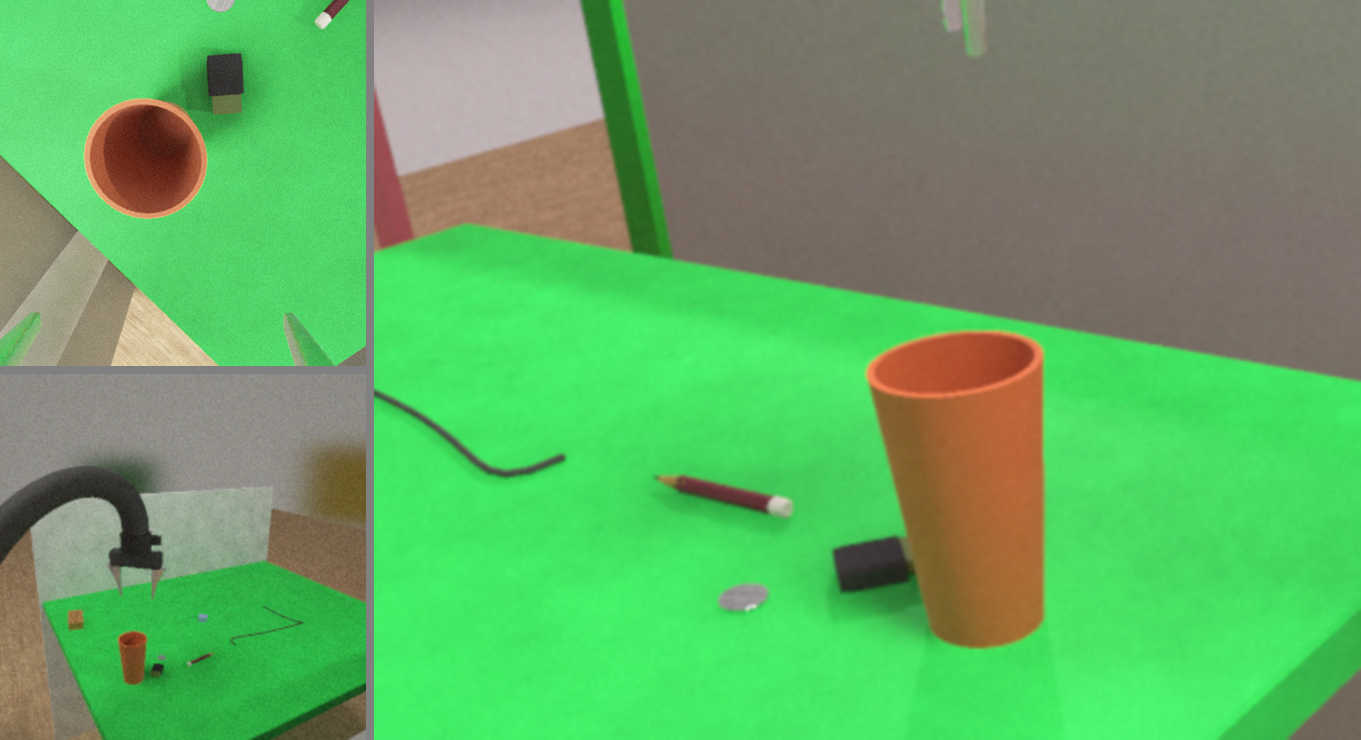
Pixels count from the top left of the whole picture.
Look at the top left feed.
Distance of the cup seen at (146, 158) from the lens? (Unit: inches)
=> About 12.1 in
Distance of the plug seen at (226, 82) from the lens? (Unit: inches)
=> About 11.8 in
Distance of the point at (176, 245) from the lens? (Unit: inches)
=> About 13.8 in
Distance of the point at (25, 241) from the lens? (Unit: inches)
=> About 33.3 in
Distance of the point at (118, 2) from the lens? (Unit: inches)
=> About 11.7 in
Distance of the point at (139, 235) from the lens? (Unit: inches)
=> About 13.7 in
